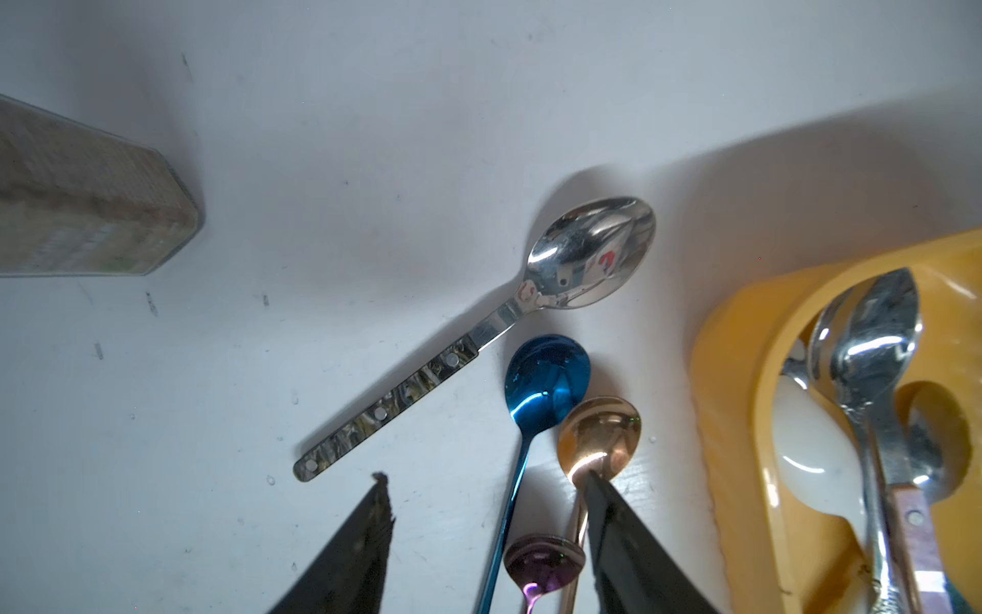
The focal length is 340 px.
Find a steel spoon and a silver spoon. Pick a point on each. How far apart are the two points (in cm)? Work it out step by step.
Steel spoon: pixel (601, 425), depth ≈ 15.8 cm
Silver spoon: pixel (588, 252), depth ≈ 15.4 cm
Gap across the image ≈ 7.4 cm
Depth gap = 15.8 - 15.4 = 0.4 cm
Distance = √(gap across the image² + depth gap²) = √(7.4² + 0.4²) = 7.4 cm
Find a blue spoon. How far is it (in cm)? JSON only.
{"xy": [547, 378], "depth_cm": 15.6}
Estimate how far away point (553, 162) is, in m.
0.171
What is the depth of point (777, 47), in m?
0.163
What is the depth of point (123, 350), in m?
0.186
